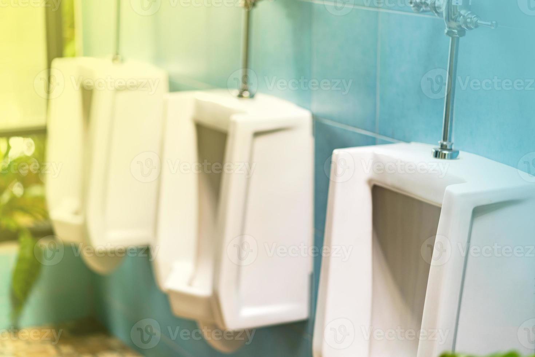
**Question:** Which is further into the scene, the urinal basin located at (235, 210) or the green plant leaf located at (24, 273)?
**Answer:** green plant leaf

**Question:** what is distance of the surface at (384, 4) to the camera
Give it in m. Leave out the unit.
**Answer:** 2.49

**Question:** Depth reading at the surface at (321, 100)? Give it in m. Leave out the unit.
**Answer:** 2.72

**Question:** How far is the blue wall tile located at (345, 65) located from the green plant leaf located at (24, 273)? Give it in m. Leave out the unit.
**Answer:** 1.80

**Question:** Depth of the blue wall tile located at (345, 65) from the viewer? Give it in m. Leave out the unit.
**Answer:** 2.62

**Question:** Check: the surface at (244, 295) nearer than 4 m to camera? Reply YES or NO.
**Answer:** YES.

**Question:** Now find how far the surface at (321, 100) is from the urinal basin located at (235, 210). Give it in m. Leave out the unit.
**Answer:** 0.35

